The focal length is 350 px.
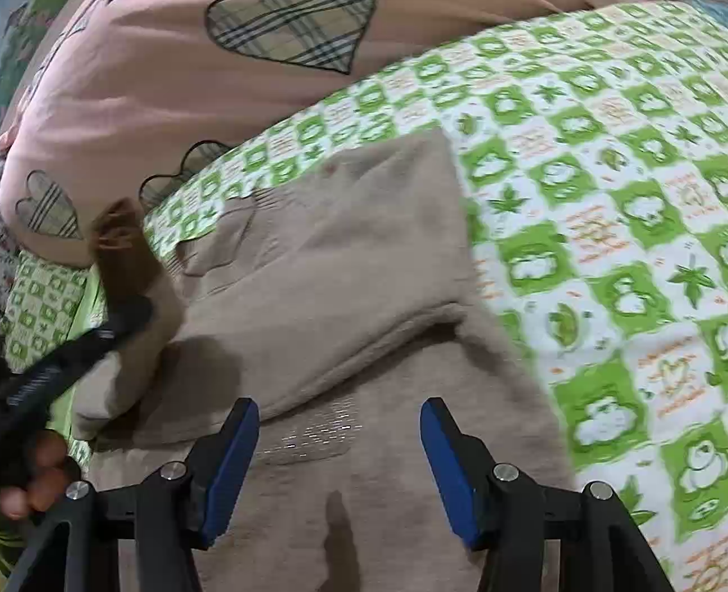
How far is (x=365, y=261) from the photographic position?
245 millimetres

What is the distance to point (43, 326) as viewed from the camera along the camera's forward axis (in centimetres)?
50.4

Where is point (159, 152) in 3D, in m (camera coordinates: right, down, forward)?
(-0.297, -0.220, 0.421)

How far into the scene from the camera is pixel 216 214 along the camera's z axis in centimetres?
40.0

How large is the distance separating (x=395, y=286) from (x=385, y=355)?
4.2cm

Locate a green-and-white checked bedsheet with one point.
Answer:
[651,226]

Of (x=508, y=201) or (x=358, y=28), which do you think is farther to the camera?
(x=358, y=28)

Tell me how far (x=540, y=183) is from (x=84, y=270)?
844 mm

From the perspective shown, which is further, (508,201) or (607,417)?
(508,201)

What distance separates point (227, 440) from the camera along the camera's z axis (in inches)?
3.41

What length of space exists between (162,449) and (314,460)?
0.499 feet

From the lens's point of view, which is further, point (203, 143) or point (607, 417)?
point (203, 143)

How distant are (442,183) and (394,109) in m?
0.148

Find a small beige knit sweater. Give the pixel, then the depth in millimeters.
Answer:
[342, 282], 247 millimeters

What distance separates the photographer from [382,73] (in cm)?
35.9

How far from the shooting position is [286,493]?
181mm

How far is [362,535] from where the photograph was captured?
0.142m

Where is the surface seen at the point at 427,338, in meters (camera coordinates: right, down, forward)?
(0.034, 0.022, 0.183)

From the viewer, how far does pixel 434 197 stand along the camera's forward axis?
0.754ft
